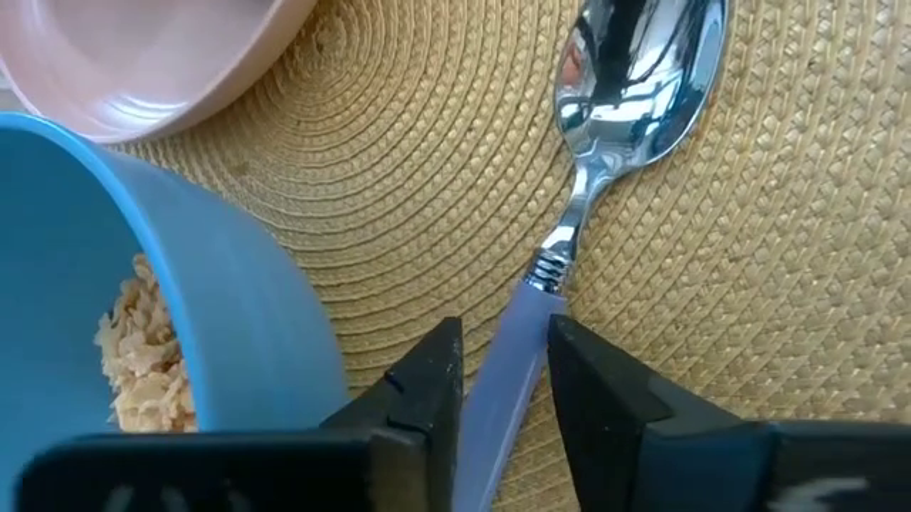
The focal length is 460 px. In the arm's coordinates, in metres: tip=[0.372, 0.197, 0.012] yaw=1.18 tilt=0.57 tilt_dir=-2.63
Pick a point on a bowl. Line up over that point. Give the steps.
Bowl: pixel (185, 283)
Spot straight below the gripper: (511, 333)
Error right in the image ≈ -0.037 m
Error up in the image ≈ 0.015 m
Image right, in the arm's axes = (cos(yaw), sin(yaw)) = (cos(1.18), sin(1.18)) = (0.381, 0.925)
Image up, in the arm's axes = (-sin(yaw), cos(yaw)) = (-0.925, 0.381)
Move = error right · image right + error up · image up = -0.037 · (0.381, 0.925) + 0.015 · (-0.925, 0.381) = (-0.028, -0.029) m
New position = tip + move = (0.372, 0.197) + (-0.028, -0.029) = (0.344, 0.168) m
Length of the move = √((-0.028)² + (-0.029)²) = 0.040 m
Lined up before the move (within 0.02 m)? 0.040 ≥ 0.02, so no
